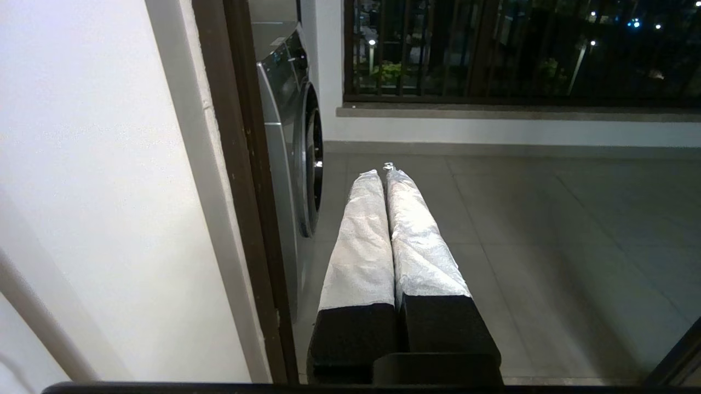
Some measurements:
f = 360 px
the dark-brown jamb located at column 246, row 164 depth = 45.3 cm
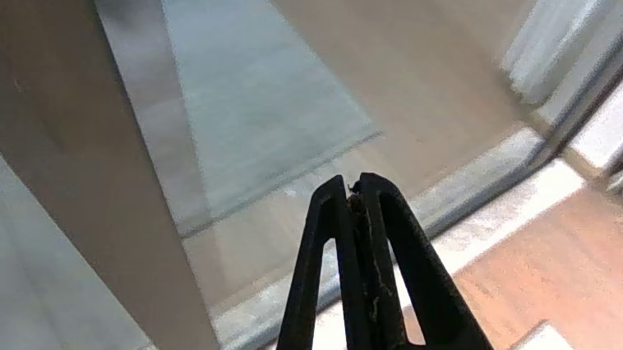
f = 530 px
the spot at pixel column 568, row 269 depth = 116.7 cm
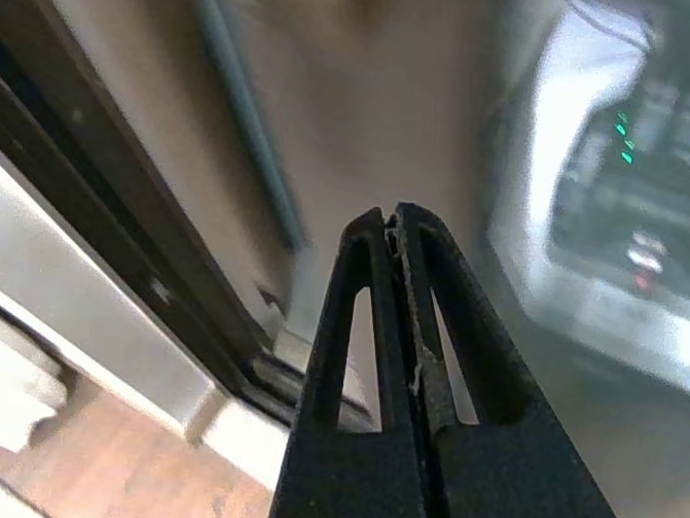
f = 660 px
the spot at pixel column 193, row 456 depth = 115.7 cm
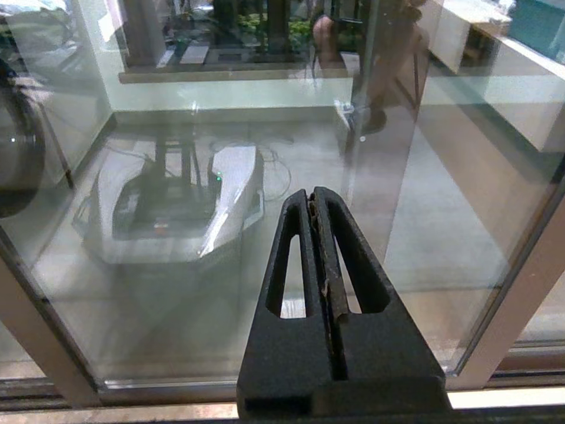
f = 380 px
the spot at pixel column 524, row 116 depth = 53.1 cm
